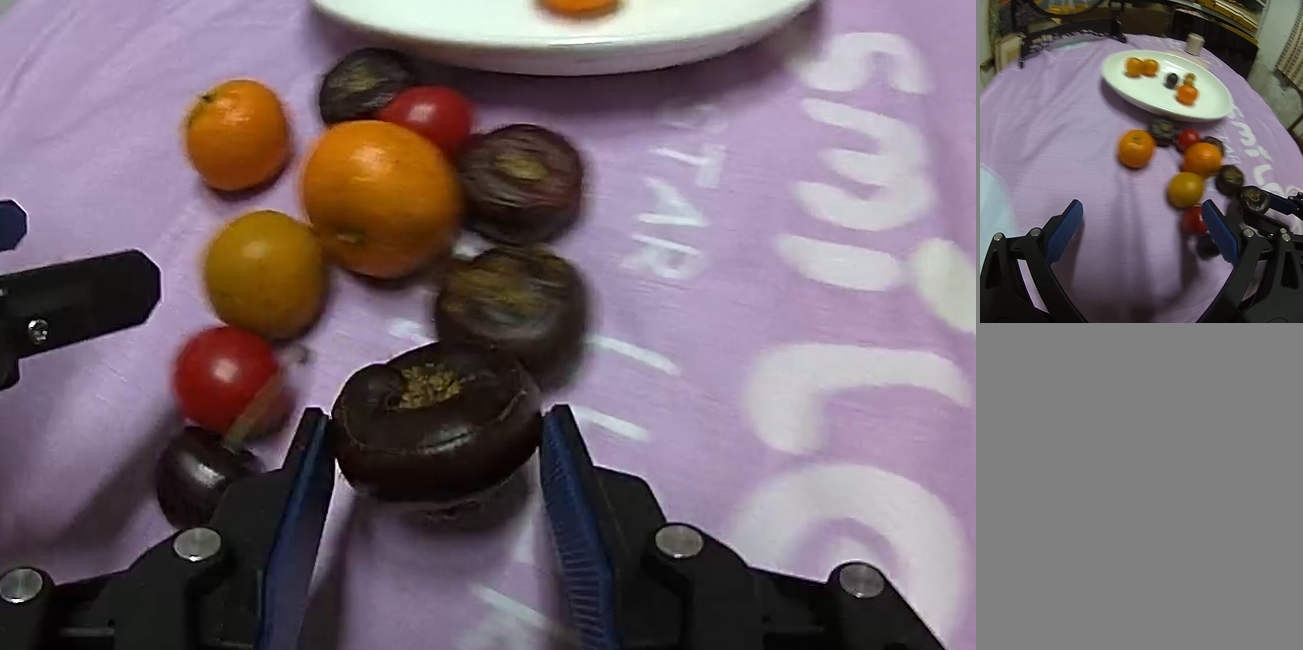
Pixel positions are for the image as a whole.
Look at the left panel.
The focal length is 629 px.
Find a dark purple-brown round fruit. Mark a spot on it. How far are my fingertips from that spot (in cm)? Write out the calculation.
Where the fingertips would meet: pixel (448, 439), depth ≈ 12.9 cm
Dark purple-brown round fruit: pixel (434, 422), depth ≈ 11.0 cm
Forward = object depth - fingertip depth = 11.0 - 12.9 = -1.9 cm
Right of the fingertips ≈ -0.3 cm
Down from the fingertips ≈ -0.9 cm
Straight-line distance = sqrt(forward^2 + right^2 + down^2) = sqrt((-1.9)^2 + (-0.3)^2 + (-0.9)^2) = 2.1 cm
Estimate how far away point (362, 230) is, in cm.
16.2
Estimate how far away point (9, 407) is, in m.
0.18
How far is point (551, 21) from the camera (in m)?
0.24
